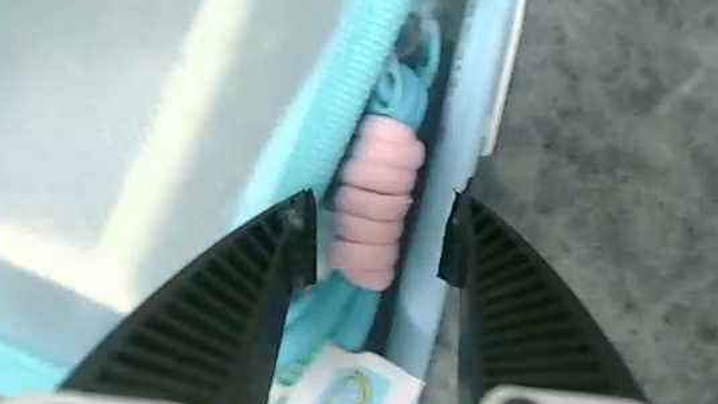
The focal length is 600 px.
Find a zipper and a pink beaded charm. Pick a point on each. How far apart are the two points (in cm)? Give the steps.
Zipper: at (376, 24), depth ~ 13.0 cm
Pink beaded charm: at (376, 199), depth ~ 13.5 cm
Offset across the image ~ 3.8 cm
Depth offset = 13.5 - 13.0 = 0.5 cm
Total distance = sqrt(offset across the image**2 + depth offset**2) = sqrt(3.8**2 + 0.5**2) = 3.8 cm
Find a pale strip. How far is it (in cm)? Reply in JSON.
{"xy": [179, 105], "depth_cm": 14.3}
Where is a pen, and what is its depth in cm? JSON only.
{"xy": [489, 51], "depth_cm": 14.1}
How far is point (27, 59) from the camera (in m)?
0.14
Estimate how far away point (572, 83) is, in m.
0.15
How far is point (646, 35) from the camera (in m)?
0.15
